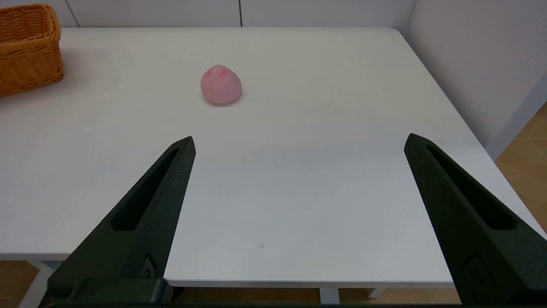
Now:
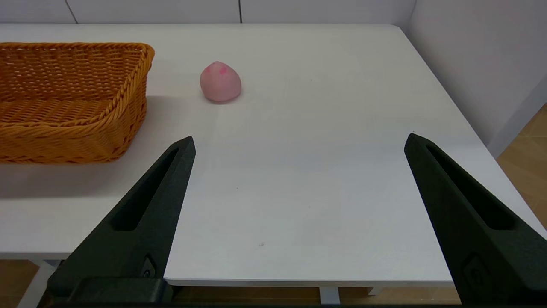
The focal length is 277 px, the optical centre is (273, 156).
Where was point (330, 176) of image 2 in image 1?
[329, 177]
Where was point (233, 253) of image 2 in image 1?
[233, 254]
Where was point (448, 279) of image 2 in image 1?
[448, 280]
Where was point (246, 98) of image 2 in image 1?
[246, 100]
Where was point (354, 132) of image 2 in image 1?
[353, 134]
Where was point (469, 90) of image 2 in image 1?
[468, 92]
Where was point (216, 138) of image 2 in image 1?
[216, 140]
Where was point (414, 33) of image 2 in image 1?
[413, 36]
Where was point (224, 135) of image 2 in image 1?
[224, 137]
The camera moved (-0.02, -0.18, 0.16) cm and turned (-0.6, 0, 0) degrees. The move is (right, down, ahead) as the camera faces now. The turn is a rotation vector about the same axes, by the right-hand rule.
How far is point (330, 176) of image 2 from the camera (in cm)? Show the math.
Match in image 1: (329, 177)
Lens distortion: small
Corrected for the turn = (329, 177) rotated by (0.6, 0, 0) degrees = (329, 174)
Shift in y = 174 - 176 = -2 px, too small to triangulate
Depth ≈ 32.9 cm
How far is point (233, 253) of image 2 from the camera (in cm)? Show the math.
Match in image 1: (233, 254)
Lens distortion: small
Corrected for the turn = (233, 254) rotated by (0.6, 0, 0) degrees = (233, 251)
Shift in y = 251 - 253 = -2 px, too small to triangulate
Depth ≈ 26.3 cm
